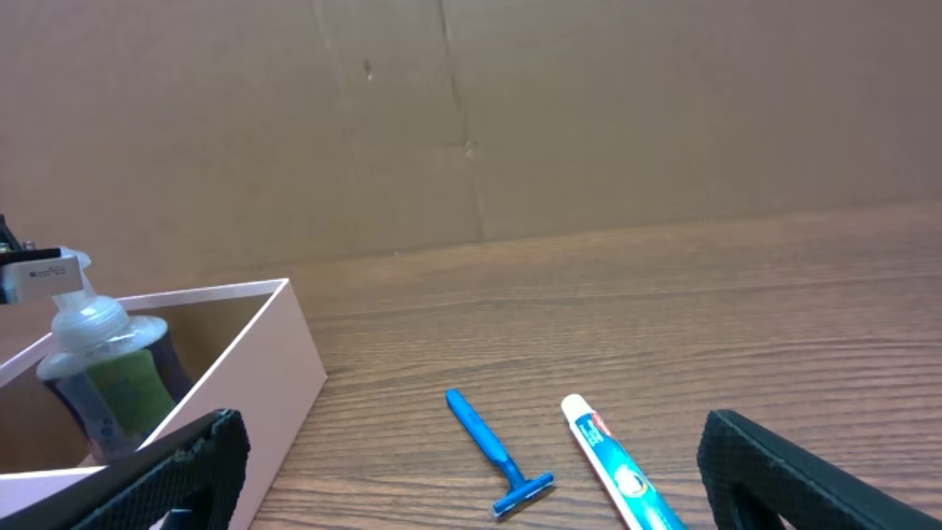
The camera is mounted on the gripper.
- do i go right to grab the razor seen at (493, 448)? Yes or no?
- Yes
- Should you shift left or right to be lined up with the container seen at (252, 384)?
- Left
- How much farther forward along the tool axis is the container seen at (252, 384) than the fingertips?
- 0.183 m
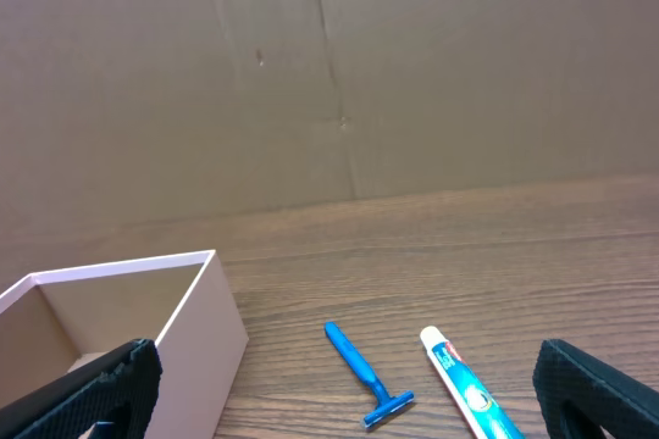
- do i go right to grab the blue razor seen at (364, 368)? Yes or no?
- Yes
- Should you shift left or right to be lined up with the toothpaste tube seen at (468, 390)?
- Right
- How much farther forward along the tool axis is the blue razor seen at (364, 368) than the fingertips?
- 0.159 m
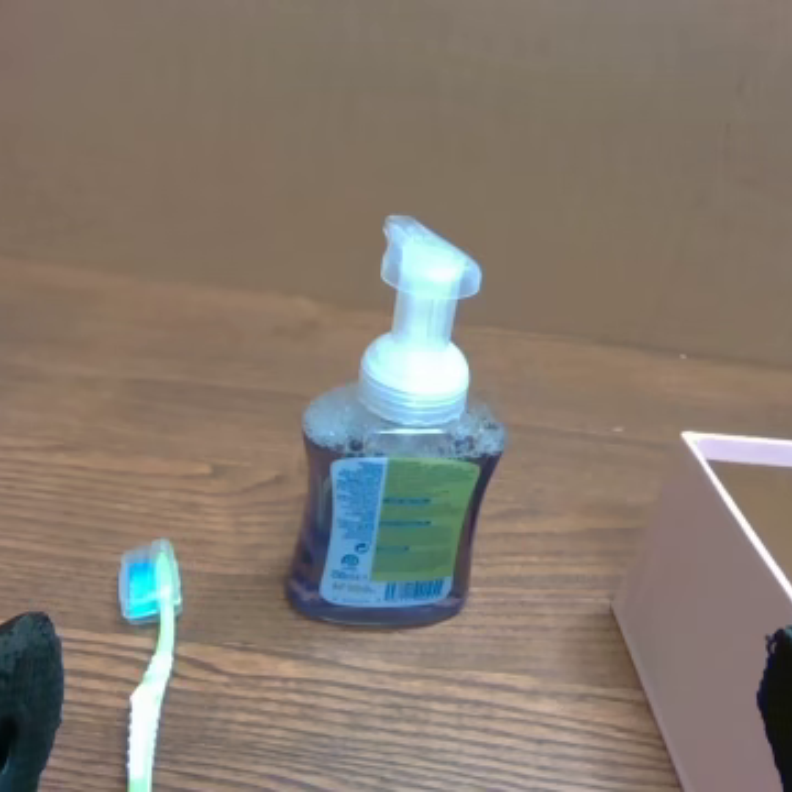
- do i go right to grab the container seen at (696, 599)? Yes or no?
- Yes
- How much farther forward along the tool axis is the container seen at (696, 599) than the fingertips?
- 0.140 m
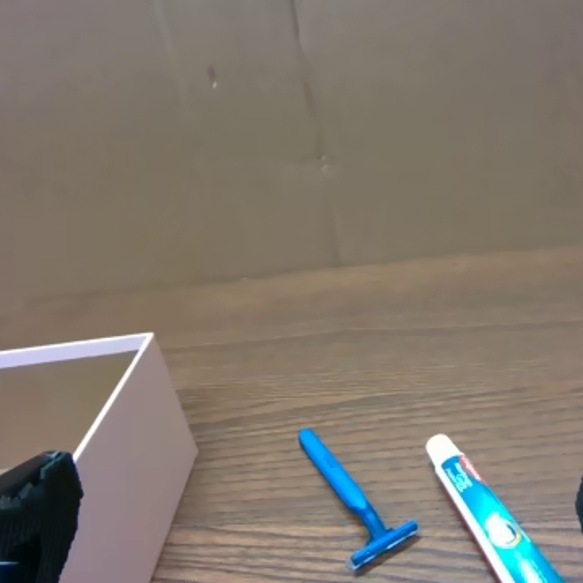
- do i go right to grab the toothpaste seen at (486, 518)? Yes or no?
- Yes
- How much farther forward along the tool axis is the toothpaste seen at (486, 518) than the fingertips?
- 0.126 m
